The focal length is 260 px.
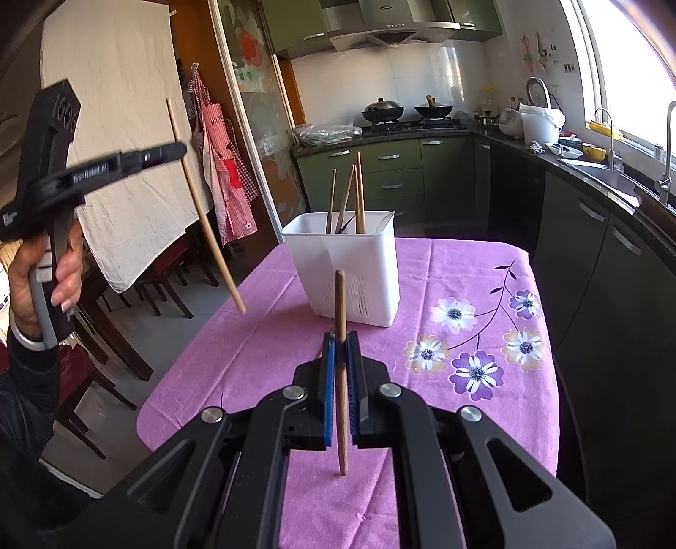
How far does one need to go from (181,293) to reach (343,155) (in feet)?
5.948

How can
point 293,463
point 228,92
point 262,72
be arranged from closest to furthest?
point 293,463 → point 228,92 → point 262,72

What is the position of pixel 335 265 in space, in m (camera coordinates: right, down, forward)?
(0.000, -0.017, 0.334)

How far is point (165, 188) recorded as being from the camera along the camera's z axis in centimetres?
96.6

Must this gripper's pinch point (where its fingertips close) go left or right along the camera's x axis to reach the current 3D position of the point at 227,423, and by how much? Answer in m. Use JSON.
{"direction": "left", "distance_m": 0.035}

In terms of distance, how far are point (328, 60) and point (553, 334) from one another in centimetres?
246.0

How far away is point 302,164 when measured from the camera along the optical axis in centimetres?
174.9

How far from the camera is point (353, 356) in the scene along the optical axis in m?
0.101

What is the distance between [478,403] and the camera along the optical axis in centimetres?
24.5

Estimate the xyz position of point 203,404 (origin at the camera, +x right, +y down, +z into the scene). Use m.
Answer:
(-0.200, 0.190, 0.324)

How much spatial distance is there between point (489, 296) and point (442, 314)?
92mm

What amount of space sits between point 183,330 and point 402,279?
5.692 ft

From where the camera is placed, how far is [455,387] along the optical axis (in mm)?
272

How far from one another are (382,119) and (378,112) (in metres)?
0.082

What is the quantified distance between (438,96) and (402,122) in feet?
1.578

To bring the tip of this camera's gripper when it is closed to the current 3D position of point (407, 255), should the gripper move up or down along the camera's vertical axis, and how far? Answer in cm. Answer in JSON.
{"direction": "up", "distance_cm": 8.4}

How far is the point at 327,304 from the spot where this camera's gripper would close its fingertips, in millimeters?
268

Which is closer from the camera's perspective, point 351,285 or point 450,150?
point 351,285

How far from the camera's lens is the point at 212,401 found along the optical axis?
32.5 cm

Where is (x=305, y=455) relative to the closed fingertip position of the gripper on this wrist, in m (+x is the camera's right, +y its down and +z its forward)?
(-0.036, 0.165, 0.116)

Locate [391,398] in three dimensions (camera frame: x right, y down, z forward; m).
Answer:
(0.018, 0.038, 0.076)

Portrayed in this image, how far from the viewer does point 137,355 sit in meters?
1.264

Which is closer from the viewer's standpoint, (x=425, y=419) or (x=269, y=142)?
(x=425, y=419)

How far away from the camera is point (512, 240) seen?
1.199 metres

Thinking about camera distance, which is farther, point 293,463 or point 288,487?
point 293,463

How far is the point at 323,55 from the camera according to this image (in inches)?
63.09

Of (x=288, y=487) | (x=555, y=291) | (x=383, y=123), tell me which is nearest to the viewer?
(x=288, y=487)
